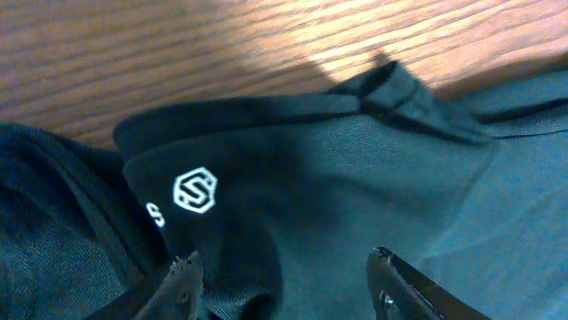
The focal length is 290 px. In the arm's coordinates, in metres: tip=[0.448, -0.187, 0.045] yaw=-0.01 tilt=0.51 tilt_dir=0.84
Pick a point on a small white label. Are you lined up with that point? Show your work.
Small white label: at (153, 205)
Spot straight below the gripper: (248, 220)
Error right in the image ~ -0.041 m
Error up in the image ~ 0.017 m
Image right, in the arm's axes = (cos(yaw), sin(yaw)) = (cos(-0.01), sin(-0.01)) = (1.000, -0.010)
Image up, in the arm's axes = (-sin(yaw), cos(yaw)) = (0.010, 1.000)
Move = error right * image right + error up * image up = -0.041 * (1.000, -0.010) + 0.017 * (0.010, 1.000) = (-0.041, 0.017) m
New position = tip + move = (0.448, -0.187) + (-0.041, 0.017) = (0.407, -0.170) m
Distance to move = sqrt((-0.041)**2 + 0.017**2) = 0.044 m
Lined up (within 0.02 m)? 0.044 >= 0.02, so no
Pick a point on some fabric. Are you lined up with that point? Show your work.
Fabric: at (277, 182)
Spot straight below the gripper: (248, 220)
Error right in the image ~ 0.009 m
Error up in the image ~ 0.022 m
Image right, in the arm's axes = (cos(yaw), sin(yaw)) = (cos(-0.01), sin(-0.01)) = (1.000, -0.010)
Image up, in the arm's axes = (-sin(yaw), cos(yaw)) = (0.010, 1.000)
Move = error right * image right + error up * image up = 0.009 * (1.000, -0.010) + 0.022 * (0.010, 1.000) = (0.009, 0.022) m
New position = tip + move = (0.448, -0.187) + (0.009, 0.022) = (0.457, -0.165) m
Distance to move = sqrt(0.009**2 + 0.022**2) = 0.024 m
Lined up (within 0.02 m)? 0.024 >= 0.02, so no
